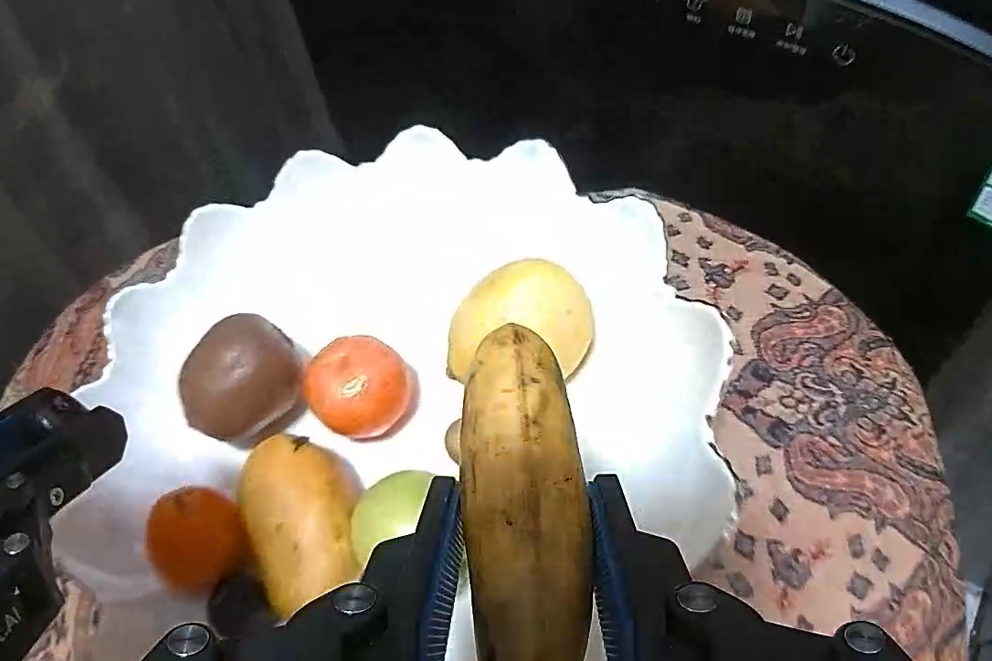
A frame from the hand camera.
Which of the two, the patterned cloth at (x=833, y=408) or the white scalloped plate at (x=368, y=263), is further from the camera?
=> white scalloped plate
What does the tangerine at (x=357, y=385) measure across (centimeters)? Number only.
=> 4.4
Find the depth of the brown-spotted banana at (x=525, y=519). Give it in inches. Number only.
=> 3.9
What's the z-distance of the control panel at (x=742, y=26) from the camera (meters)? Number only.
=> 0.246
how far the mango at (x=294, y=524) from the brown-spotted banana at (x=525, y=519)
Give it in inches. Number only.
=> 5.1
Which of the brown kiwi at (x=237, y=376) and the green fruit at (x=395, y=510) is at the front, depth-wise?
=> green fruit
